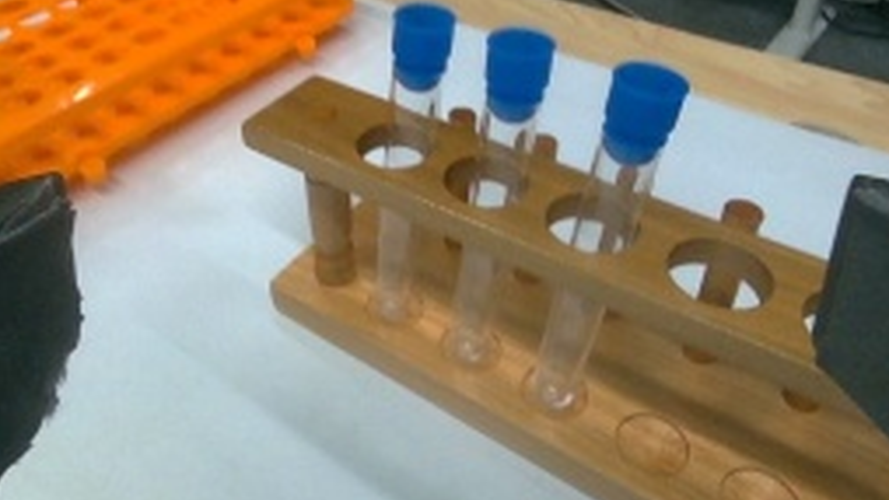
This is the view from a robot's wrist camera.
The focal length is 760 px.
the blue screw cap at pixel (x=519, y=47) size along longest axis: 2.2 cm.
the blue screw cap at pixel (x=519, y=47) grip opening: 1.4 cm.
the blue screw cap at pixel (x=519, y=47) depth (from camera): 17.9 cm.
